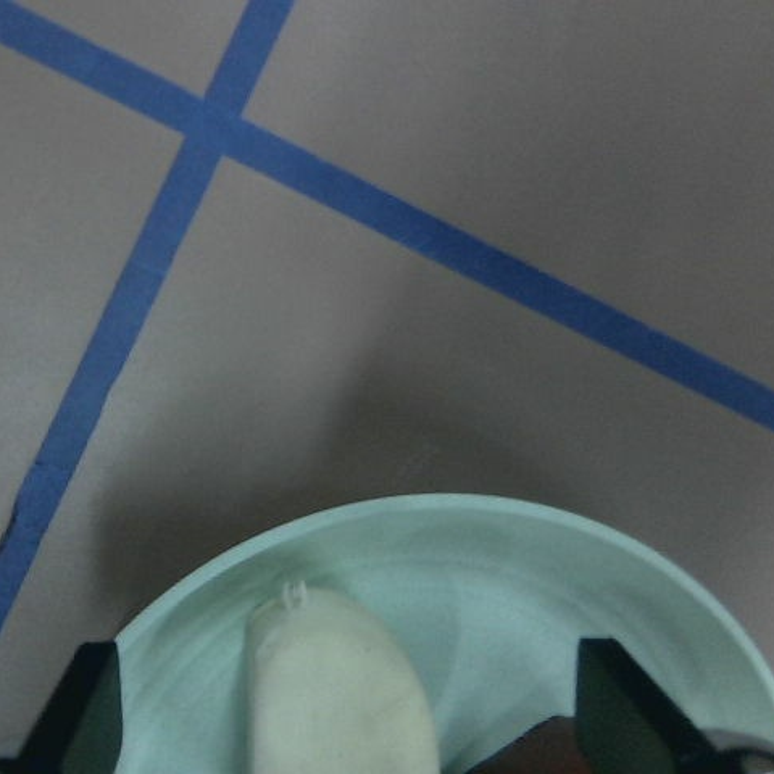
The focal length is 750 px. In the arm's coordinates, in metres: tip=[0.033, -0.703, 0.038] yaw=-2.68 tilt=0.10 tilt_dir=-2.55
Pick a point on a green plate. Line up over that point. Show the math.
Green plate: at (491, 587)
Spot straight below the gripper: (342, 657)
Offset right in the picture ≈ 0.044 m
Offset up in the picture ≈ 0.003 m
Picture right, in the arm's axes = (cos(yaw), sin(yaw)) = (cos(-2.68), sin(-2.68)) = (-0.895, -0.445)
Picture up, in the arm's axes = (-sin(yaw), cos(yaw)) = (0.445, -0.895)
Move = offset right × picture right + offset up × picture up = 0.044 × (-0.895, -0.445) + 0.003 × (0.445, -0.895) = (-0.038, -0.022) m
Target = tip + move = (0.033, -0.703) + (-0.038, -0.022) = (-0.005, -0.725) m
Distance to move = √((-0.038)² + (-0.022)²) = 0.044 m
Lined up before the move (within 0.02 m)? 0.044 ≥ 0.02, so no
